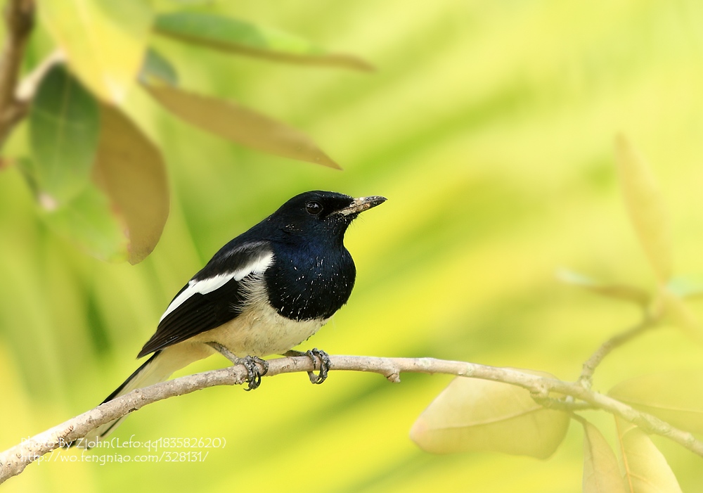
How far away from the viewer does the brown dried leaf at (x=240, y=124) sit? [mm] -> 479 mm.
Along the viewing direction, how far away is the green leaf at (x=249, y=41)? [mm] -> I'd say 483 mm.
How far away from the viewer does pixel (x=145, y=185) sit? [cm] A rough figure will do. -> Its depth is about 46 cm.
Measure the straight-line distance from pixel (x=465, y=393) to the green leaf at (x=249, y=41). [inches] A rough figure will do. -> Best guess: 12 in.
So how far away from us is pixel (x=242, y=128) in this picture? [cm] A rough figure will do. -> Roughly 48 cm from the viewpoint.
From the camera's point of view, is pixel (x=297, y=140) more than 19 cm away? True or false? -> True
